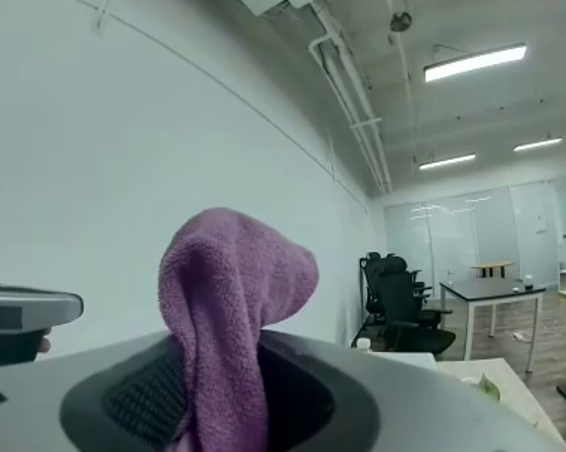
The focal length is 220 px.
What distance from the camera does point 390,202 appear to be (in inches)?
216.46

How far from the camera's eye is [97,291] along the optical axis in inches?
17.92

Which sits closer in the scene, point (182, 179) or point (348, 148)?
point (182, 179)

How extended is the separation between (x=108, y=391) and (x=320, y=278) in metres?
2.01

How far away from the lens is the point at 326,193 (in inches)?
96.24

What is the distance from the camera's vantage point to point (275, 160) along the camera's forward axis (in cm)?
149.6

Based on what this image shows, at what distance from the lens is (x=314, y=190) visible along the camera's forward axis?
2099mm

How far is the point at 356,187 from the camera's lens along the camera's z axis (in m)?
4.17

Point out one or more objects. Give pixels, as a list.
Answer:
- purple cloth (227, 366)

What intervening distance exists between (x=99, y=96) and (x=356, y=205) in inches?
153.04

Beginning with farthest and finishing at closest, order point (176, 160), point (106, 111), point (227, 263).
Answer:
point (176, 160), point (106, 111), point (227, 263)

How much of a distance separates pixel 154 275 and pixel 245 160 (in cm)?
78.8

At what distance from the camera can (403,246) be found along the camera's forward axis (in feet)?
17.91

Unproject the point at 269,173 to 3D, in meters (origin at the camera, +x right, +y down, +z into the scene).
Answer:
(-0.077, -0.326, 1.394)

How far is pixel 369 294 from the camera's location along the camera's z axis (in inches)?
145.03

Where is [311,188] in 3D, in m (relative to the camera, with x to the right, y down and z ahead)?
(0.258, -0.331, 2.043)

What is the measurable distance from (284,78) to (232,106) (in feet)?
3.94

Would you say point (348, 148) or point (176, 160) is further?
point (348, 148)
